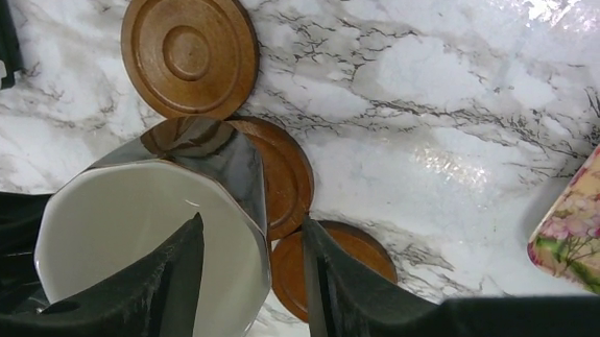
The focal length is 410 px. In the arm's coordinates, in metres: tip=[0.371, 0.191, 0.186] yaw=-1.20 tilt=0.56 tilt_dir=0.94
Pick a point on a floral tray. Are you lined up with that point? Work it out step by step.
Floral tray: pixel (564, 246)
Going straight down, the gripper lands at: (334, 109)
Error right in the picture ≈ 0.165 m
Error up in the picture ≈ -0.086 m
Picture right, in the arm's axes = (cos(yaw), sin(yaw)) = (cos(-1.20), sin(-1.20)) = (0.362, -0.932)
Picture up, in the arm's axes = (-sin(yaw), cos(yaw)) = (0.932, 0.362)
Move = error right · picture right + error up · picture up = 0.165 · (0.362, -0.932) + (-0.086) · (0.932, 0.362) = (-0.020, -0.185) m
Target = tip + move = (0.371, 0.191) + (-0.020, -0.185) = (0.351, 0.006) m
Distance to move = √((-0.020)² + (-0.185)²) = 0.186 m
Lined up (within 0.02 m)? 0.186 ≥ 0.02, so no
